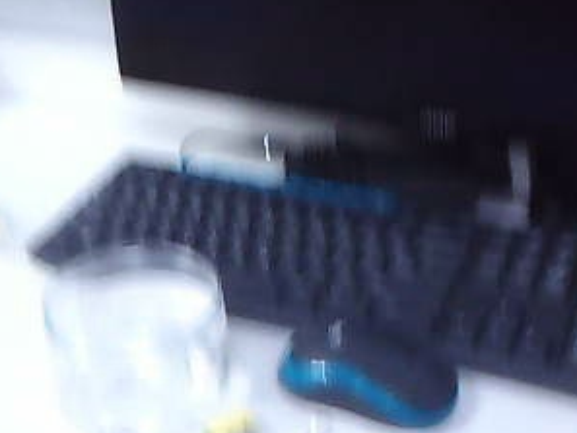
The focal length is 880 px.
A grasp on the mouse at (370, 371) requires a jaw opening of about 48 mm.
